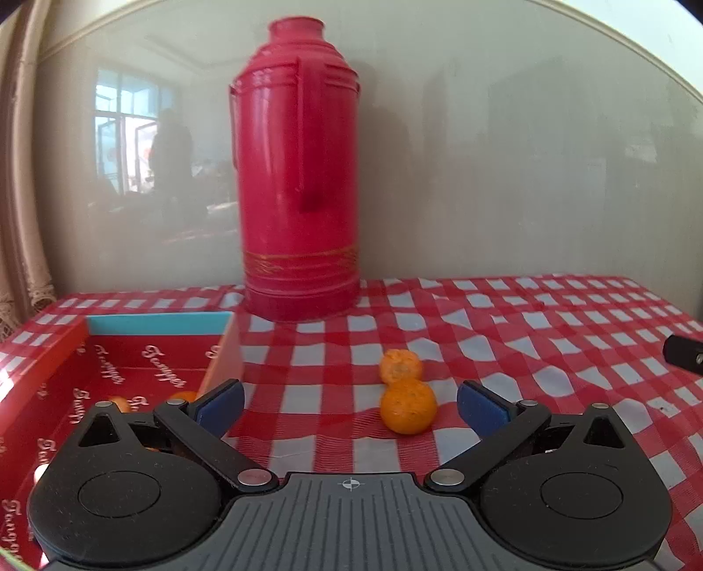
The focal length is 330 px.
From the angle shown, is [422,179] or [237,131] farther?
[422,179]

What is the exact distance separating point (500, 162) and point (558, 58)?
25.7 cm

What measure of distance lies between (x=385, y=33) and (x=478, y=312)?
1.397ft

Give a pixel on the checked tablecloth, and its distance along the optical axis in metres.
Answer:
(505, 334), 0.323 metres

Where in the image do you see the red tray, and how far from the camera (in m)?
(158, 323), 0.255 m

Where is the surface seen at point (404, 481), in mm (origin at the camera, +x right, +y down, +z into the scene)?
(11, 37, 60)

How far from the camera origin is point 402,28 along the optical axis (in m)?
0.362

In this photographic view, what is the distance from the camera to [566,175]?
0.453m

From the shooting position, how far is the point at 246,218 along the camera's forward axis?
345mm

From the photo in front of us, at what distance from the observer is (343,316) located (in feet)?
1.228

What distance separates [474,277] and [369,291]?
0.199 meters

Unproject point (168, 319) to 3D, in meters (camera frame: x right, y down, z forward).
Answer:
(-0.159, 0.014, 0.255)

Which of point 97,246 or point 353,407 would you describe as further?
point 97,246

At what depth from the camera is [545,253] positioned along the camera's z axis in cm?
50.7

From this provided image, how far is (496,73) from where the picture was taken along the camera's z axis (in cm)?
38.9

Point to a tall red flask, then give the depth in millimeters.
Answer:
(299, 176), 302 millimeters

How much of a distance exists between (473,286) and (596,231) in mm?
318

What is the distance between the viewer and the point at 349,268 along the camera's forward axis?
37.8 cm

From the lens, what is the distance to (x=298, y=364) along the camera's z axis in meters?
0.290

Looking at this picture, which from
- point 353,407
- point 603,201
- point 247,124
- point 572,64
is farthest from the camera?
point 603,201
